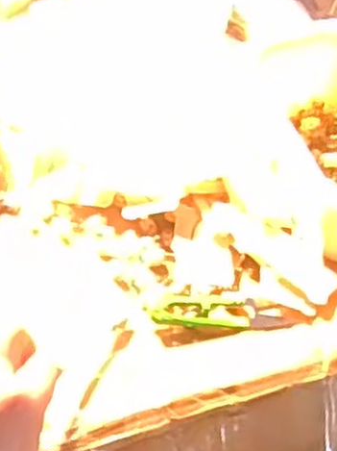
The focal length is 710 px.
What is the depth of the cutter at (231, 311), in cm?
48.4
